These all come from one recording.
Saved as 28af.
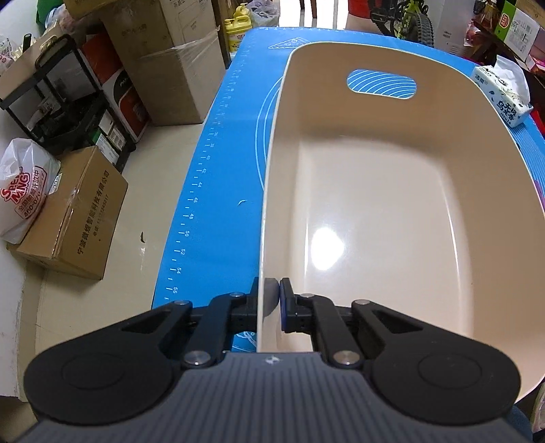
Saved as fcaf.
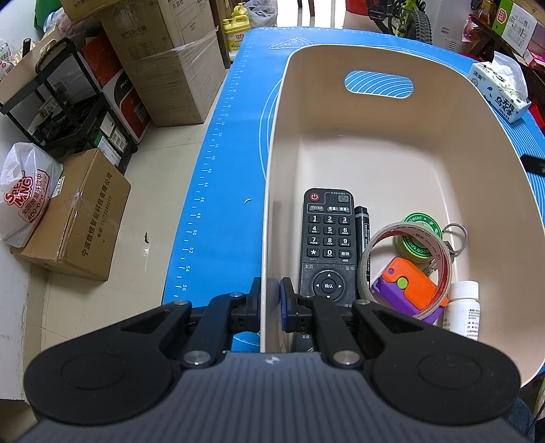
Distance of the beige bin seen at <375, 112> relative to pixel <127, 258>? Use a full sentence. A string stretched from pixel <127, 258> to the beige bin seen at <375, 112> would measure 81.8 centimetres.
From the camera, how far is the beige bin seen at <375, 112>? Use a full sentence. The beige bin seen at <375, 112> is at a depth of 26.4 centimetres.
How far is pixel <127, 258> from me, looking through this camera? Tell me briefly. Pixel <127, 258> appears at a camera distance of 75.0 centimetres.
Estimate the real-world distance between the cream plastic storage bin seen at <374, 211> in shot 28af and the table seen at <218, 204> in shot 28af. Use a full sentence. The straight-line distance between the cream plastic storage bin seen at <374, 211> in shot 28af and the table seen at <218, 204> in shot 28af is 16.4 centimetres.
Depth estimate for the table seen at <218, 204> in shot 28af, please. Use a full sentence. The scene depth at the table seen at <218, 204> in shot 28af is 26.6 centimetres.
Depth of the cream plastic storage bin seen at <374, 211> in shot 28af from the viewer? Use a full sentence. Looking through the camera, the cream plastic storage bin seen at <374, 211> in shot 28af is about 24.7 centimetres away.
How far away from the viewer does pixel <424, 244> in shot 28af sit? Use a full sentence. The distance from the camera to pixel <424, 244> in shot 28af comes out to 22.6 centimetres.
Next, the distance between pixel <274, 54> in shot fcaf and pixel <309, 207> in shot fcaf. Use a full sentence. Pixel <309, 207> in shot fcaf lies at a distance from pixel <274, 54> in shot fcaf of about 34.0 centimetres.
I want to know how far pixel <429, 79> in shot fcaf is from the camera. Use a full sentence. Relative to the camera, pixel <429, 79> in shot fcaf sits at a depth of 20.7 centimetres.
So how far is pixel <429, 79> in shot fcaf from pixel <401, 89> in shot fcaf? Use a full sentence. Pixel <429, 79> in shot fcaf and pixel <401, 89> in shot fcaf are 14.6 centimetres apart.
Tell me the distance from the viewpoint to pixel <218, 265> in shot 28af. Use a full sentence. The z-distance from the camera to pixel <218, 265> in shot 28af is 23.7 centimetres.
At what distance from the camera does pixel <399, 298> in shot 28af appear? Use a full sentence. The range from the camera to pixel <399, 298> in shot 28af is 20.8 centimetres.
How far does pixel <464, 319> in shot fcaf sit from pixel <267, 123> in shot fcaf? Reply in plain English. Straight-line distance, pixel <267, 123> in shot fcaf to pixel <464, 319> in shot fcaf: 32.0 centimetres.
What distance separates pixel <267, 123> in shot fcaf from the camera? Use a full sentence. Pixel <267, 123> in shot fcaf is at a depth of 31.9 centimetres.
